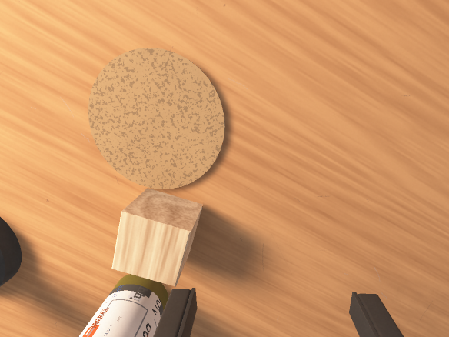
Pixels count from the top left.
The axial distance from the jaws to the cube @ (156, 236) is 6 centimetres.
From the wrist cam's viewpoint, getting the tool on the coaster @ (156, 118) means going up.
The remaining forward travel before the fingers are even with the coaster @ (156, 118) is 10 centimetres.
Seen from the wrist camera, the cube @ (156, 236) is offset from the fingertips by 7 centimetres to the left.
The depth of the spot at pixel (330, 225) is 22 centimetres.
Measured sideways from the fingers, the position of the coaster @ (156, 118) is 8 centimetres to the left.
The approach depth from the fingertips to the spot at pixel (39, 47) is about 11 centimetres.
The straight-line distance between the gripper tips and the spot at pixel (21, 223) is 24 centimetres.
